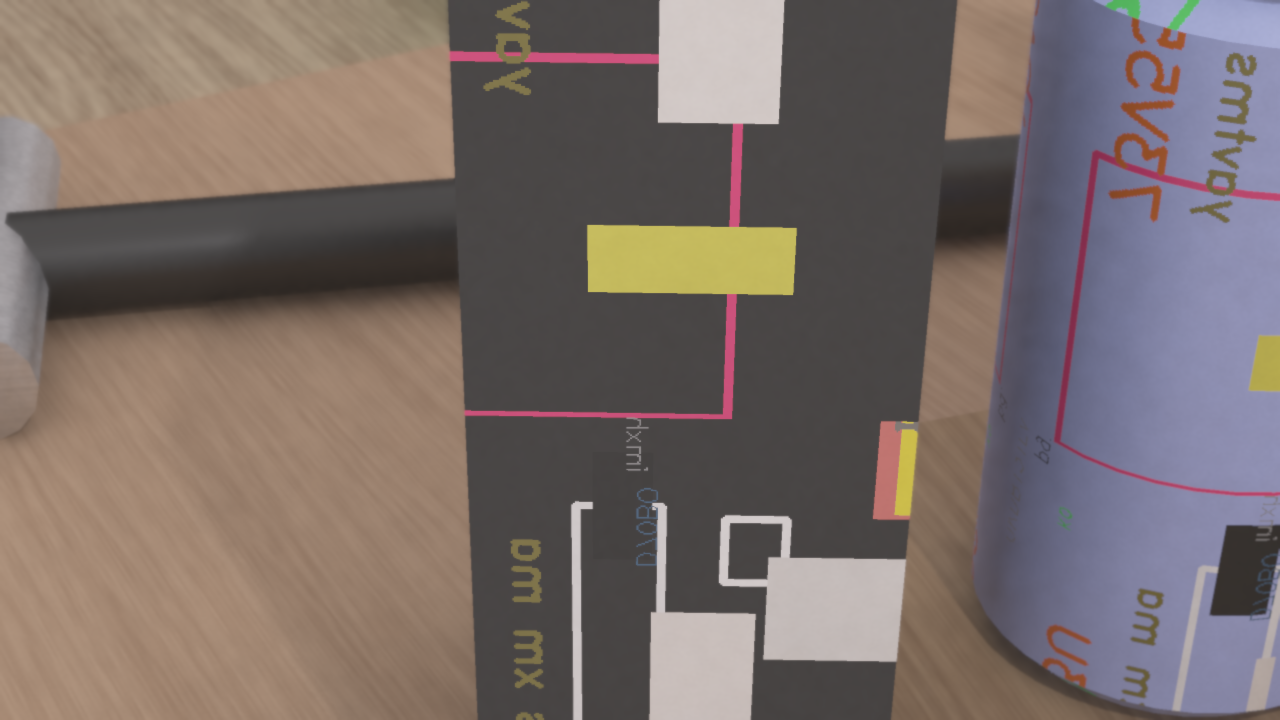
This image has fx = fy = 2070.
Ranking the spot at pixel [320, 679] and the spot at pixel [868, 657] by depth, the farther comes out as the spot at pixel [320, 679].
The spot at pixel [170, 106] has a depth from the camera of 58.9 cm.
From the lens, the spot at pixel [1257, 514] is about 33.8 cm away.
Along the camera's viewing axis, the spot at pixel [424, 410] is 45.3 cm out.
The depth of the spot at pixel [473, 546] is 28.2 cm.
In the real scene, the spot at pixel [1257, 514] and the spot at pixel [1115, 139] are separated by 6.9 cm, point to point.
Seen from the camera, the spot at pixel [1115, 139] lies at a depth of 31.7 cm.
